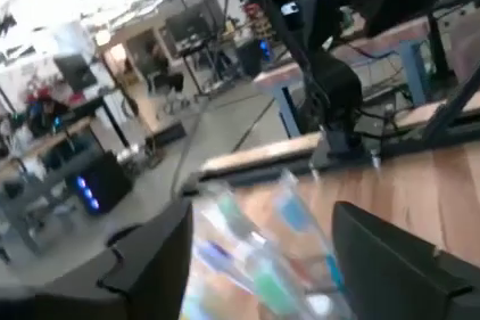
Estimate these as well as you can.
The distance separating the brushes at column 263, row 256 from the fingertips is 6.1 inches.
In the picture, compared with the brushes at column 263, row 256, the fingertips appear higher.
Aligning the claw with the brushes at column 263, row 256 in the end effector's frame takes 0.3 inches right and 3.8 inches down.
